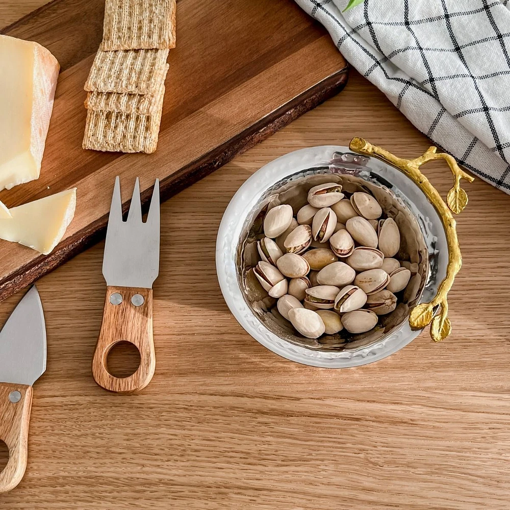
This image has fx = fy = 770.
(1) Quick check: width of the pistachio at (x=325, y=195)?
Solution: About 1.3 centimeters.
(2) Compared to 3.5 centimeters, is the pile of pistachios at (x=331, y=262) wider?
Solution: yes
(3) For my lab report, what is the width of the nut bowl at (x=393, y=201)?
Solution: About 13.6 centimeters across.
